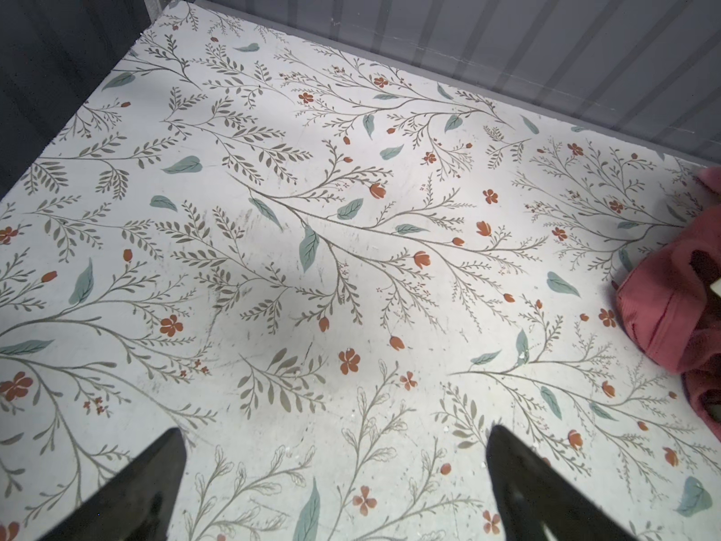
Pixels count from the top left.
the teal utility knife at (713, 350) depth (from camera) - Teal utility knife not visible.
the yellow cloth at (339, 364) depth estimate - Not in the image.
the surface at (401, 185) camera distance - 30cm.
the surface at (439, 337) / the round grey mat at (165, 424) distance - Not in this picture.
